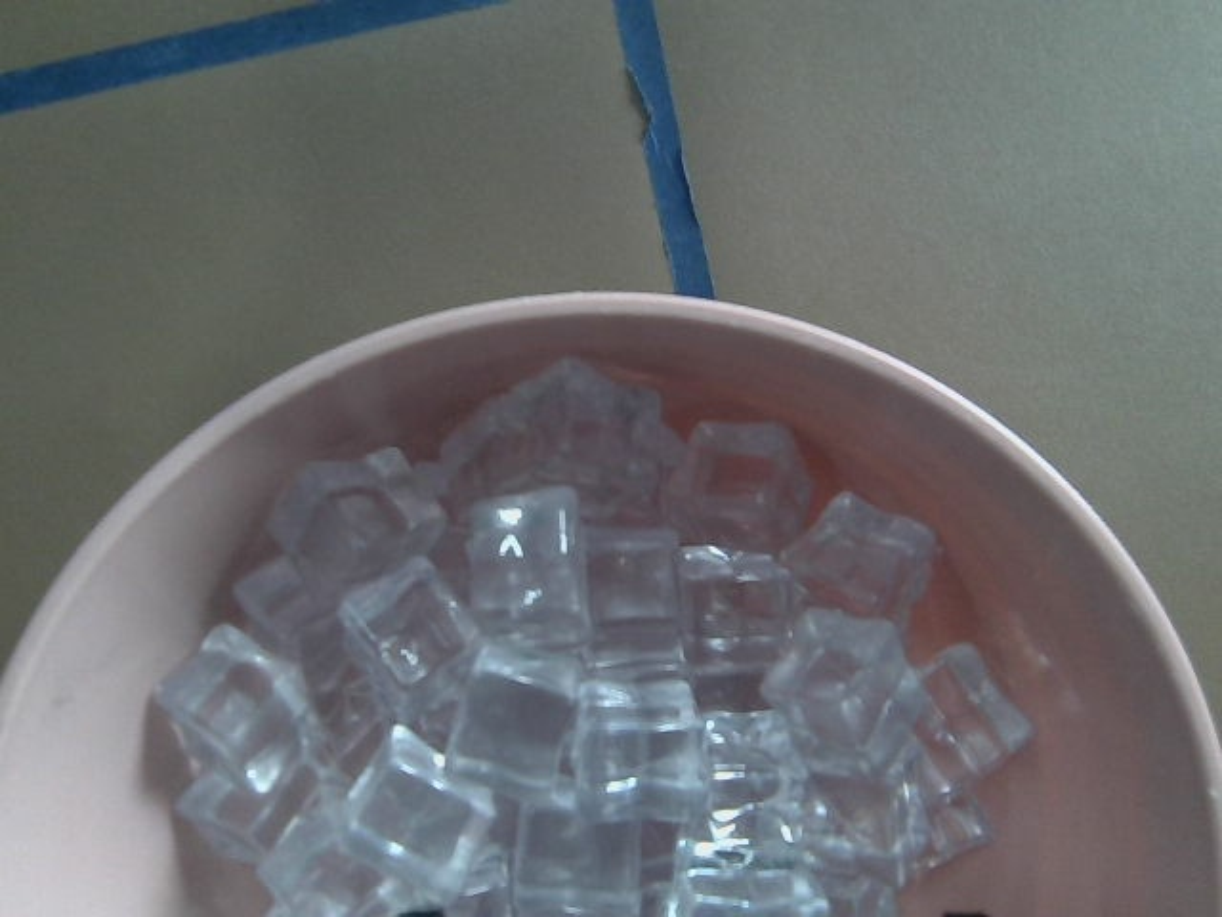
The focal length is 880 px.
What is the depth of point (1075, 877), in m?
0.17
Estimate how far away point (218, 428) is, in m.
0.13
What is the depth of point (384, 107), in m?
0.23
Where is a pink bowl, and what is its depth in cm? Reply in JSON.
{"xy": [1104, 812], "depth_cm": 16.5}
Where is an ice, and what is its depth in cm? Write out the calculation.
Pixel: (736, 495)
Endpoints: (665, 487), (810, 487)
Apparent size = 810 − 665 = 145 px
Physical size ≈ 3.1 cm
Distance = focal length × physical size / apparent size = 880 × 3.1 / 145 = 18.8 cm
